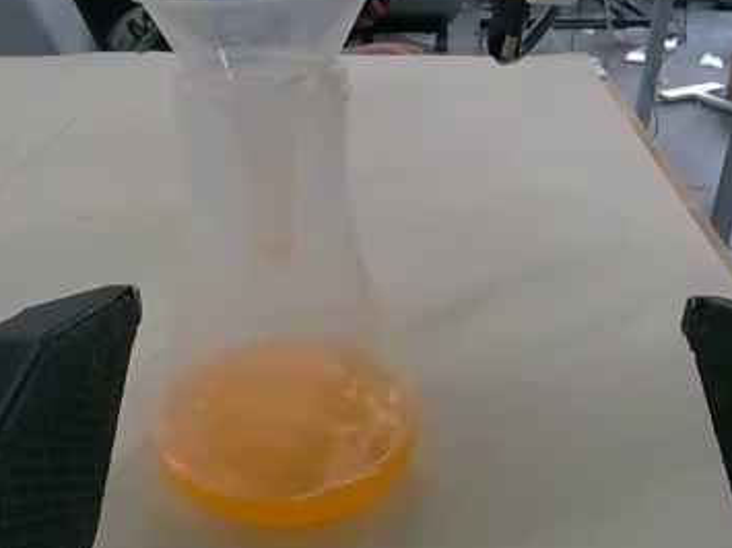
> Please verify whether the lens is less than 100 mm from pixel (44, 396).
yes
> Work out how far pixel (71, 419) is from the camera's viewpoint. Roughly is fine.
77 mm
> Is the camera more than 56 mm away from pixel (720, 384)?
yes
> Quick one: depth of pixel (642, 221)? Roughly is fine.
441 mm
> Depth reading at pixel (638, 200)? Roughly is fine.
465 mm
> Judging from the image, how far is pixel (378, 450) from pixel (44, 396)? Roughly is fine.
207 mm
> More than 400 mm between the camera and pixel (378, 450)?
no
